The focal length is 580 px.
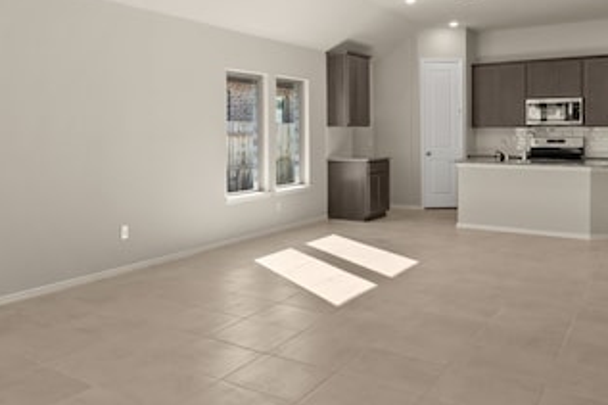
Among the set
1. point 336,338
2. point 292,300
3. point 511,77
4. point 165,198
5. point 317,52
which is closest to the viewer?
point 336,338

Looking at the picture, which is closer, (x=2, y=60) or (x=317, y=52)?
(x=2, y=60)

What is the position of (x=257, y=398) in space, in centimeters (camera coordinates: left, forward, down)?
(25, 309, 97)

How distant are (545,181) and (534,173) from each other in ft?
0.53

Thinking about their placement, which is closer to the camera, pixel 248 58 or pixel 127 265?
pixel 127 265

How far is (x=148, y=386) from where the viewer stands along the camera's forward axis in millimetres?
3139

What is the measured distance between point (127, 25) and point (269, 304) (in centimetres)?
289

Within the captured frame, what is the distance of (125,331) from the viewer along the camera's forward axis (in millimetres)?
3951

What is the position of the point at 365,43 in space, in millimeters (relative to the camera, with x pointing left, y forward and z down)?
(-984, 9662, -2657)

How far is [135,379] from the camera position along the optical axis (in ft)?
10.6

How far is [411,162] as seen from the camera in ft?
34.9

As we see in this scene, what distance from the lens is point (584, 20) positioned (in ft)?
33.0

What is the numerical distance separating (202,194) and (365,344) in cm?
312

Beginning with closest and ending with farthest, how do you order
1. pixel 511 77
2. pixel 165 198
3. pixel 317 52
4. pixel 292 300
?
pixel 292 300
pixel 165 198
pixel 317 52
pixel 511 77

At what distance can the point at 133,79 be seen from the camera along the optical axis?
5.39m

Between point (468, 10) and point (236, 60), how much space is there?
4113mm

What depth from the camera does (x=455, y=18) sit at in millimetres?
9621

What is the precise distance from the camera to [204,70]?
635cm

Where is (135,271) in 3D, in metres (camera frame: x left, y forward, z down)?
(1.65, 5.57, 0.66)

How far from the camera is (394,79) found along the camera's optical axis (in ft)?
34.8

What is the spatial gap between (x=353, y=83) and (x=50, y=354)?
6.92m

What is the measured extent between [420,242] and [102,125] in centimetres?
419

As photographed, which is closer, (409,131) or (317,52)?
(317,52)
